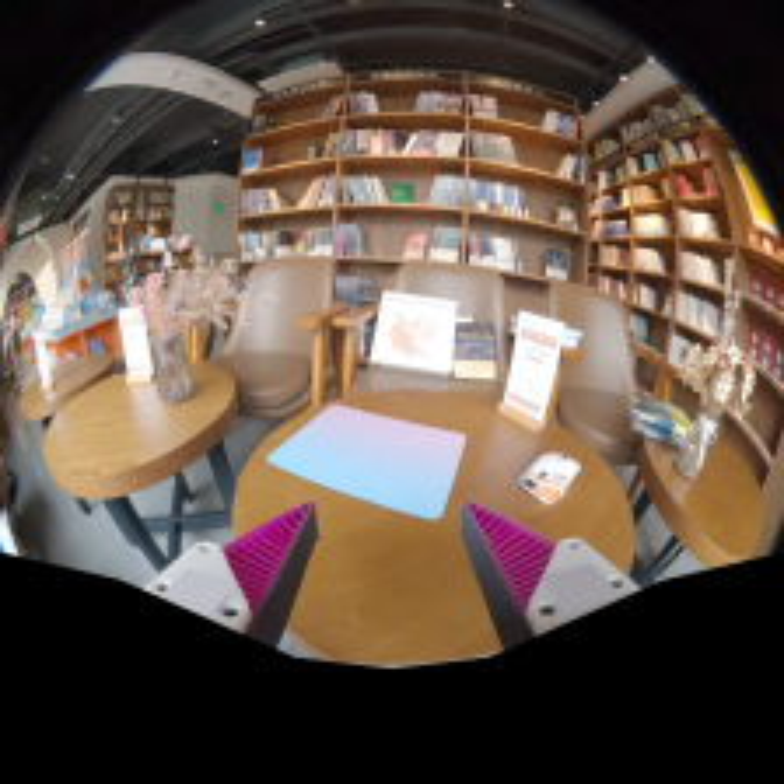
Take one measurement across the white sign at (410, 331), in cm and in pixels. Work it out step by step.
Real size ≈ 29.4 cm
Opposite edges: (375, 325), (454, 339)
Apparent size = √((454 - 375)² + (339 - 325)²) = 80 px
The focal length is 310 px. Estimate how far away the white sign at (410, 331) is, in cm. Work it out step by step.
Depth = focal length · real size / apparent size = 310 · 29.4 / 80 = 113.9 cm
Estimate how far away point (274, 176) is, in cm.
180.4
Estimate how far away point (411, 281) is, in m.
1.157
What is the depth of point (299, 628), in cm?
20.1
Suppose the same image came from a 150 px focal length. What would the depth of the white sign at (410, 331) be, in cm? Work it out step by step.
Depth = focal length · real size / apparent size = 150 · 29.4 / 80 = 55.1 cm
